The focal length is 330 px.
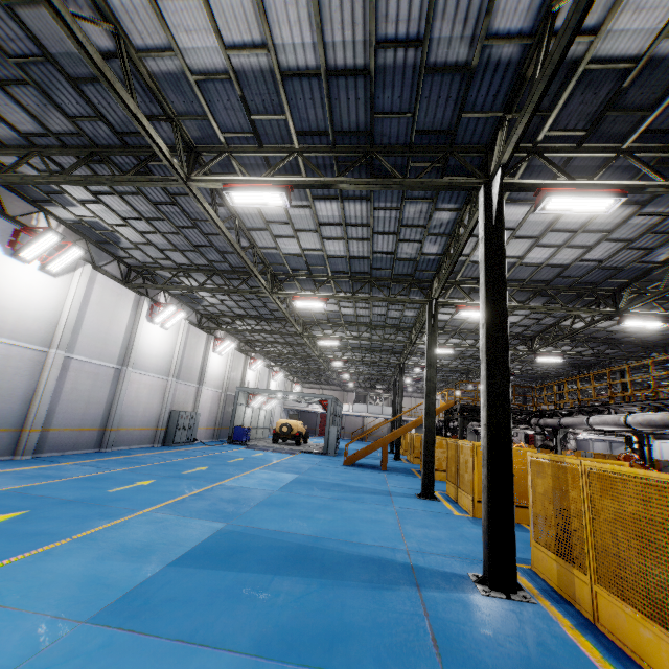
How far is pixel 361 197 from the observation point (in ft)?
33.6

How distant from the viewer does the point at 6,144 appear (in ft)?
31.4

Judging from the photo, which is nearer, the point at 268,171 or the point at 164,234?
the point at 268,171

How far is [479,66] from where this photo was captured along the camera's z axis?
6316 millimetres

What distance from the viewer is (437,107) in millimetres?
7188

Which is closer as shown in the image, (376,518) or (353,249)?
(376,518)

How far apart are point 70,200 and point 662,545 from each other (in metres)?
17.2

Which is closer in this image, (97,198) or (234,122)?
(234,122)

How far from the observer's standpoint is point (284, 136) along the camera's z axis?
27.3 ft

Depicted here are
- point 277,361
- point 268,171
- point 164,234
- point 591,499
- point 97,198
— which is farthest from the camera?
point 277,361

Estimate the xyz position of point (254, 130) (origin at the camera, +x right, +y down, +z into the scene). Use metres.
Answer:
(-1.95, -4.98, 8.16)

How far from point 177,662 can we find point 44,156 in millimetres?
12732

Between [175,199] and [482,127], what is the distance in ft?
31.1

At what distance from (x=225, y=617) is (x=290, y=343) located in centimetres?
2729

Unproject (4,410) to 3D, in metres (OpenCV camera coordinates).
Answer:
(-11.59, 2.66, 11.76)

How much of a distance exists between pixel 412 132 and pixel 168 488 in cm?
1192

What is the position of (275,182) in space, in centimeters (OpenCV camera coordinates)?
(-148, -380, 836)

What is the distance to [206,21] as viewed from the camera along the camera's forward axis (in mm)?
6043

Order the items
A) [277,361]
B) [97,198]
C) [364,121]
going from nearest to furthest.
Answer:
[364,121], [97,198], [277,361]

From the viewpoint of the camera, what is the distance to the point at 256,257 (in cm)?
1379

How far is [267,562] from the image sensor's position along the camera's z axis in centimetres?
577

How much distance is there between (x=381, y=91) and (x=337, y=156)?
6.68 feet

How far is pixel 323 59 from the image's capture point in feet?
21.0
